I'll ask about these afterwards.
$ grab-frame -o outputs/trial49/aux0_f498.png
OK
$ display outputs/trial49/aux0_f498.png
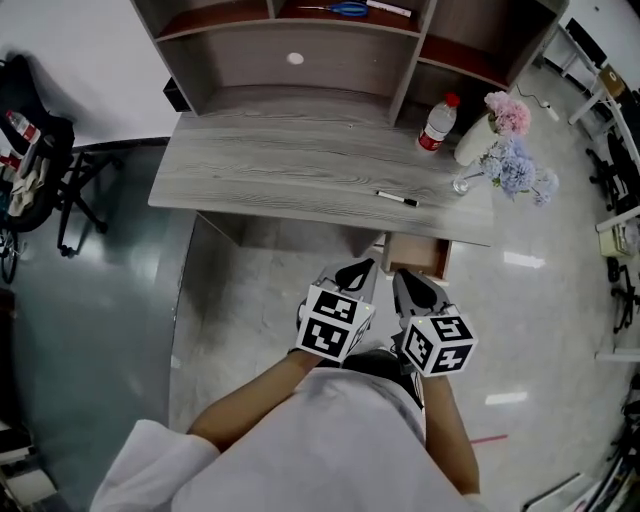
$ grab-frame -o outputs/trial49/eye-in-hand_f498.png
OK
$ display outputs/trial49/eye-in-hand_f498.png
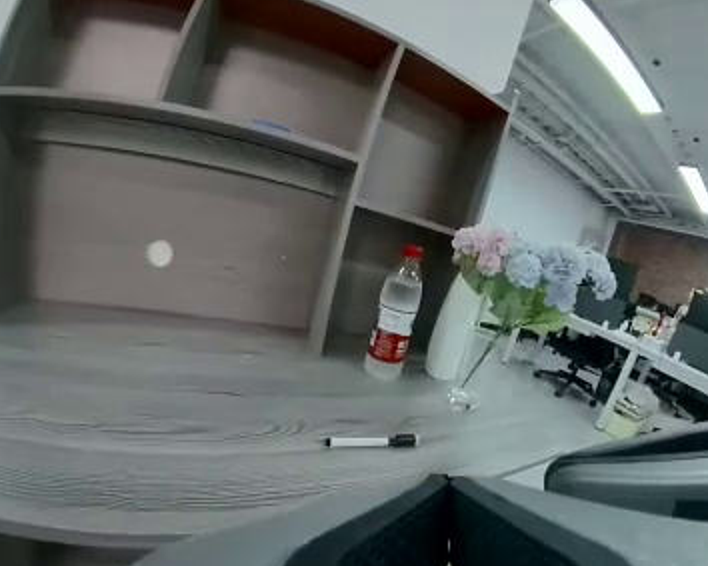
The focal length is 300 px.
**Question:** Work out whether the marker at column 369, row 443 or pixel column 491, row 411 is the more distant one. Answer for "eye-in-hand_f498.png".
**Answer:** Pixel column 491, row 411.

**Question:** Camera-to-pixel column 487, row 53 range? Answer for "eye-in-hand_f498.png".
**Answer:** 599mm.

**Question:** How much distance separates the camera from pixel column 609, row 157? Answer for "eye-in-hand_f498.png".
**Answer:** 2805mm.

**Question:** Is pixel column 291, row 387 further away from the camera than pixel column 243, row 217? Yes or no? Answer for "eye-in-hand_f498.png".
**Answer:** No.

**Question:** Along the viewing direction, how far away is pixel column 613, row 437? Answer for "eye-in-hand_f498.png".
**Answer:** 1535mm.

